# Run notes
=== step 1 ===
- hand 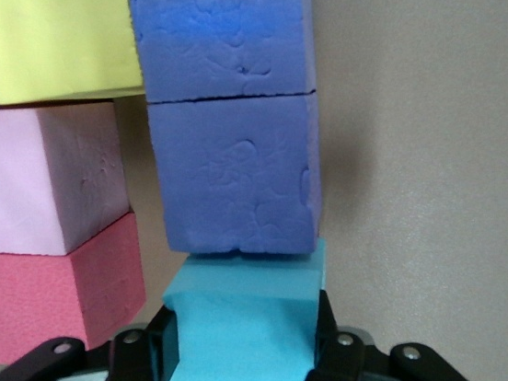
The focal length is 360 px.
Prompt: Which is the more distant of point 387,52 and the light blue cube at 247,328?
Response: point 387,52

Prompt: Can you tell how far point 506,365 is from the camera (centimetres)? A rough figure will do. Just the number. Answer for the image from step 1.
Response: 18

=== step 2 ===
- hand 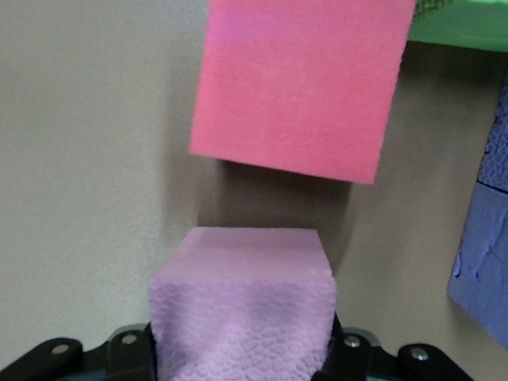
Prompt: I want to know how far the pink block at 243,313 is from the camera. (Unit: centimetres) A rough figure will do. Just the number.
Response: 11

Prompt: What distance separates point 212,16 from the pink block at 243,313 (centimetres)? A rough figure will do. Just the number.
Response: 9

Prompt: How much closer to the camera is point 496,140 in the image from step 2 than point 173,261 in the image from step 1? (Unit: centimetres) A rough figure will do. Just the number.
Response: 5

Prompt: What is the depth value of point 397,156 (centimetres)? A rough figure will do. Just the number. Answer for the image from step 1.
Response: 17

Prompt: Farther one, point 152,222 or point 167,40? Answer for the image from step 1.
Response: point 152,222

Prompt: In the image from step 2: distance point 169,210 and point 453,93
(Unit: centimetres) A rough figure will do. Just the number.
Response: 14

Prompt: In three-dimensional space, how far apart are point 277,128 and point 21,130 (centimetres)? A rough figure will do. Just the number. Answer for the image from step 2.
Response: 13

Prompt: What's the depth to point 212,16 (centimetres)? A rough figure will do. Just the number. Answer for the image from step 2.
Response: 10

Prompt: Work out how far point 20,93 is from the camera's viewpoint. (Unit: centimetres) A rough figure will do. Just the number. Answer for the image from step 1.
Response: 14

